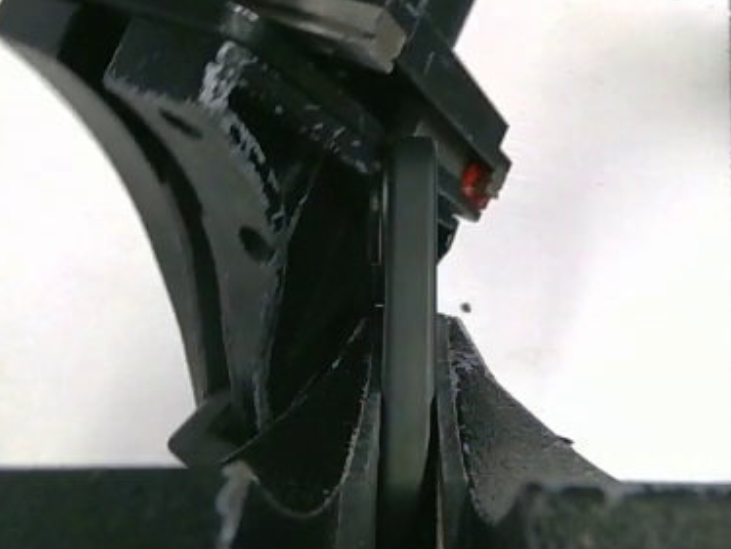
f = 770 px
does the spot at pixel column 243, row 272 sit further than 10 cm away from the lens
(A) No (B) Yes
(B)
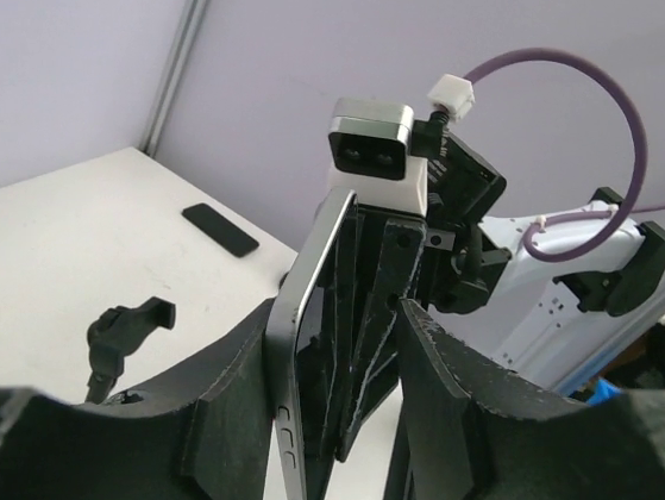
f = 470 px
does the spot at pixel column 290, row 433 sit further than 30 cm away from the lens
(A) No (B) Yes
(A)
